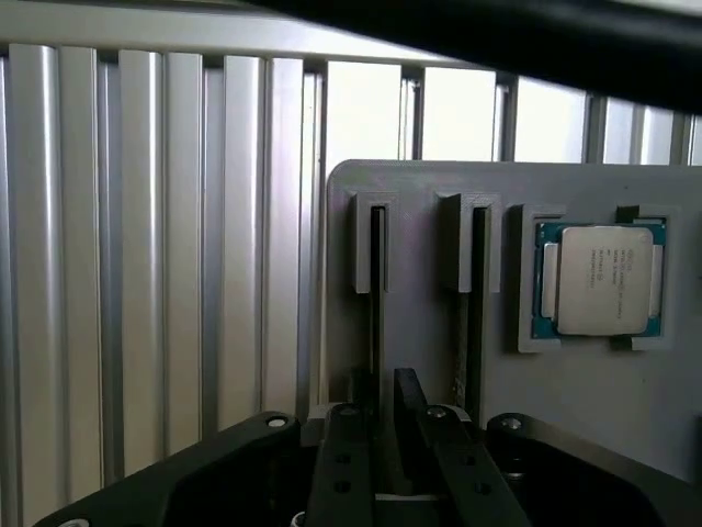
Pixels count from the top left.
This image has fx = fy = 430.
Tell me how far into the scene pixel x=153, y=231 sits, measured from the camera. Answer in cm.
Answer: 17.6 centimetres.
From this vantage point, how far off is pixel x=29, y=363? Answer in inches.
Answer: 6.9 inches.
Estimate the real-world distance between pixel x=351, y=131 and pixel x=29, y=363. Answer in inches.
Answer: 6.4 inches.
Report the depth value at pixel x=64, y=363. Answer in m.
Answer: 0.176 metres.
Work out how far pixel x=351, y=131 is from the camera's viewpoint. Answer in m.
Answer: 0.177 metres.
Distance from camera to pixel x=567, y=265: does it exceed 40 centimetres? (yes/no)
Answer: No.
